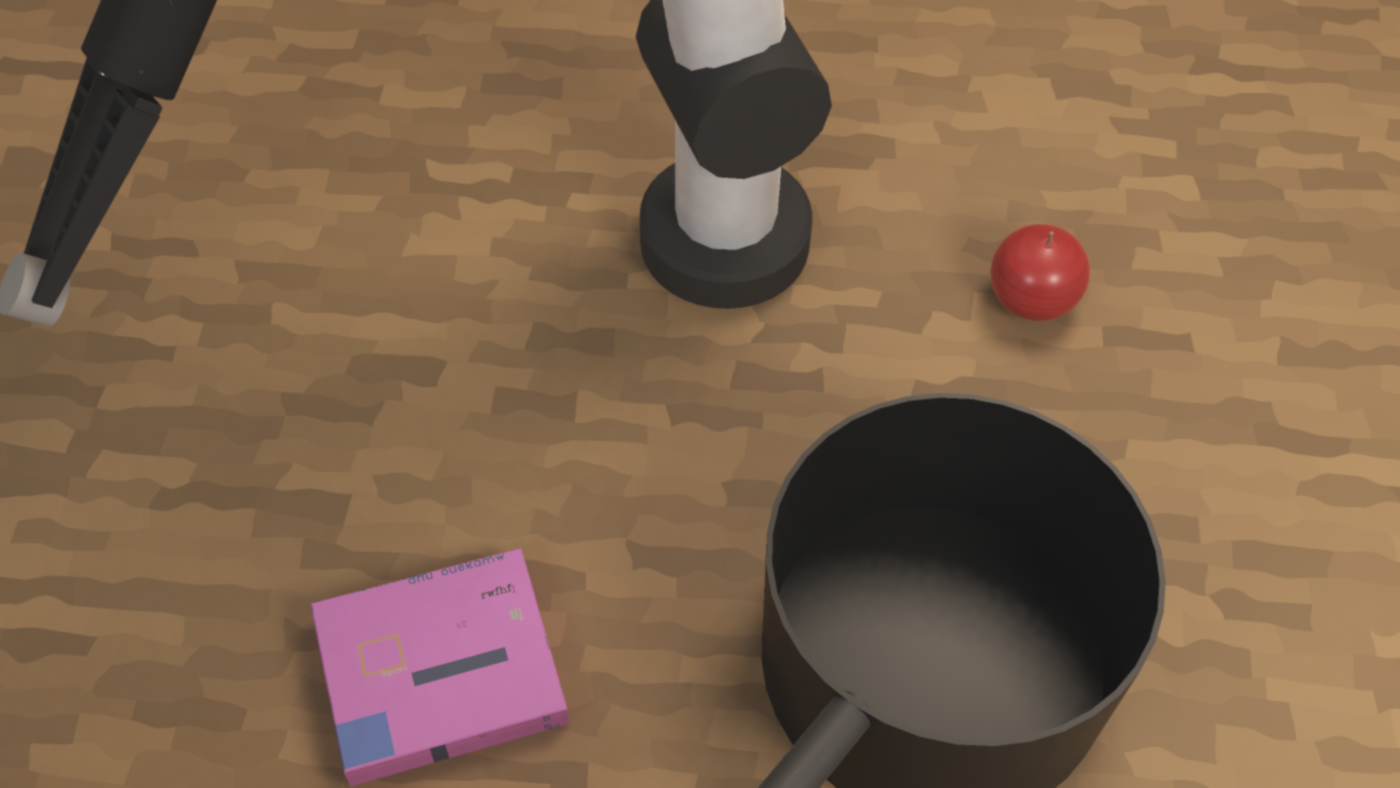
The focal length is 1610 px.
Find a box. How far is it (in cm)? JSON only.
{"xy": [437, 666], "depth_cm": 87.2}
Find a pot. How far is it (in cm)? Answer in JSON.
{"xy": [953, 598], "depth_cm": 92.0}
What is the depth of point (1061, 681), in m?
0.892
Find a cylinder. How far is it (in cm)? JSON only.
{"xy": [24, 290], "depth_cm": 84.5}
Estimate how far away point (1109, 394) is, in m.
1.006
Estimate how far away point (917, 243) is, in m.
1.073
